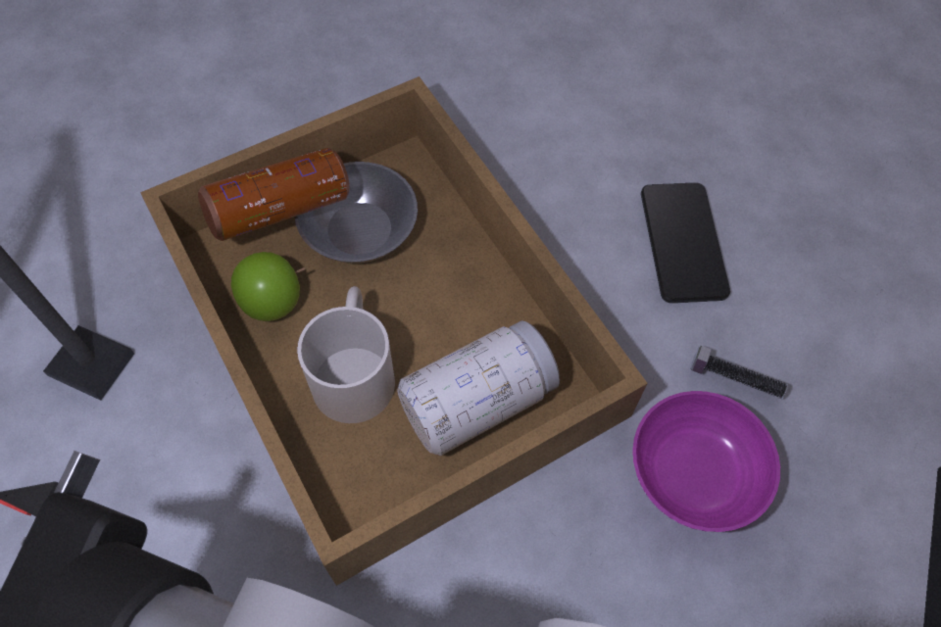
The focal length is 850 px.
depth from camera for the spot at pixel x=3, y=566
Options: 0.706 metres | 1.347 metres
0.706 metres

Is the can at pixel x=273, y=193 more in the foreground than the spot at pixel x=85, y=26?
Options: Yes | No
Yes

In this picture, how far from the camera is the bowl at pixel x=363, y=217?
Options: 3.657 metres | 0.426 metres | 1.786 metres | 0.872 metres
0.872 metres

